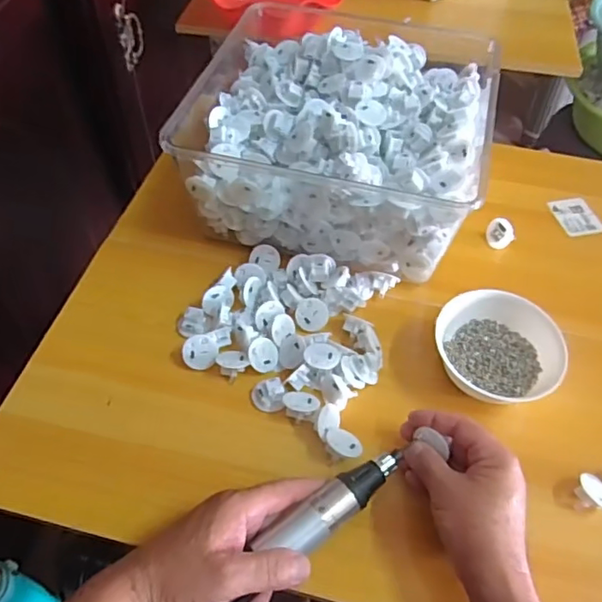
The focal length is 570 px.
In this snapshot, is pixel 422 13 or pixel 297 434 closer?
pixel 297 434

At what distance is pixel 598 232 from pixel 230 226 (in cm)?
42.5

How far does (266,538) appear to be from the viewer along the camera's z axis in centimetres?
41.6

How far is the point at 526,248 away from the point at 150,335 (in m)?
0.437

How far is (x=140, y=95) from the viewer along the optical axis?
86.3 cm

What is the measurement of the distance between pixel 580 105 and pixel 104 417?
94.3cm

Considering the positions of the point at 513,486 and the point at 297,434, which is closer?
the point at 513,486

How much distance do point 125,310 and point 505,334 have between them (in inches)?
14.92

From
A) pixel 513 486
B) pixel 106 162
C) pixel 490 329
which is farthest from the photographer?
pixel 106 162

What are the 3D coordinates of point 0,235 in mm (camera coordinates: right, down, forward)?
(-356, -78, 674)

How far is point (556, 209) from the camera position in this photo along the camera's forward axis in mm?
685

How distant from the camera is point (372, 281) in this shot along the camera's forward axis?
1.943 feet

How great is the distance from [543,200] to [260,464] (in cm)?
46.8

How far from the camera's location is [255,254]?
60.5 centimetres

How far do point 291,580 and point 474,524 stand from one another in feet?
0.434

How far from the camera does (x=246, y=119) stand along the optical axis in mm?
597

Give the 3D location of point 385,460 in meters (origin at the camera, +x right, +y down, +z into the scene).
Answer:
(0.066, 0.126, 0.447)

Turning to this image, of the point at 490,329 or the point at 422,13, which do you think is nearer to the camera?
the point at 490,329

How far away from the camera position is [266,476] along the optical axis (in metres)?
0.483

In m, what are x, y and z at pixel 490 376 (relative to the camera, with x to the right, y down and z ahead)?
(0.179, 0.071, 0.536)

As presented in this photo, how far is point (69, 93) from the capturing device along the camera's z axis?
2.418ft

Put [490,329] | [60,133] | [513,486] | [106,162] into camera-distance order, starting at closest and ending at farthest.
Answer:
[513,486], [490,329], [60,133], [106,162]

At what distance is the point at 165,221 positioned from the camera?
638 millimetres
